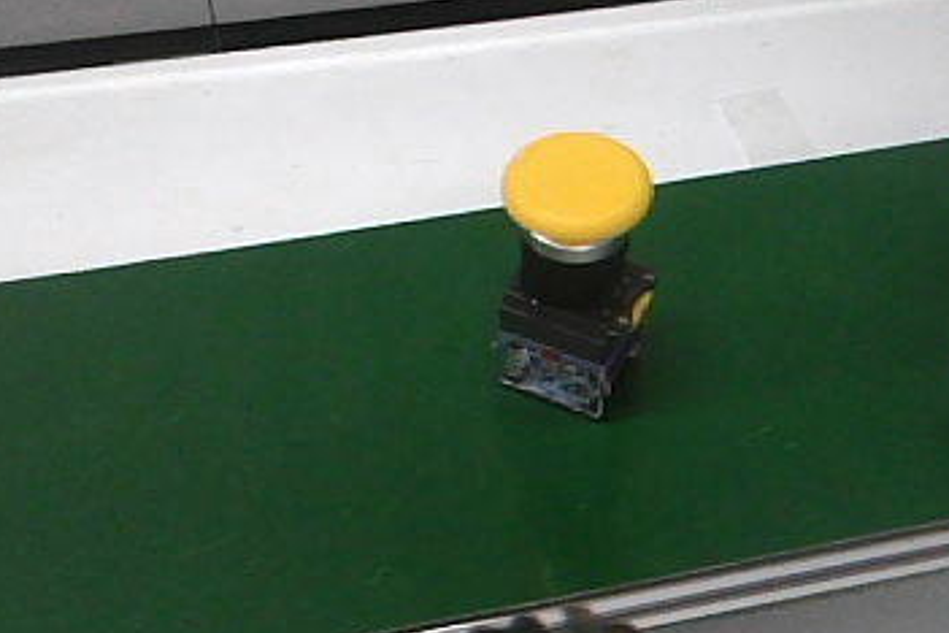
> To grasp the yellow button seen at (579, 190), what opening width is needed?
Probably around 3.6 cm.
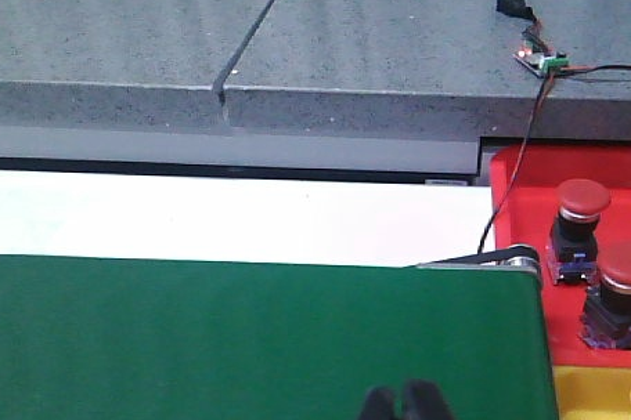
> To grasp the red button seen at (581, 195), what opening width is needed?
Probably around 3.5 cm.
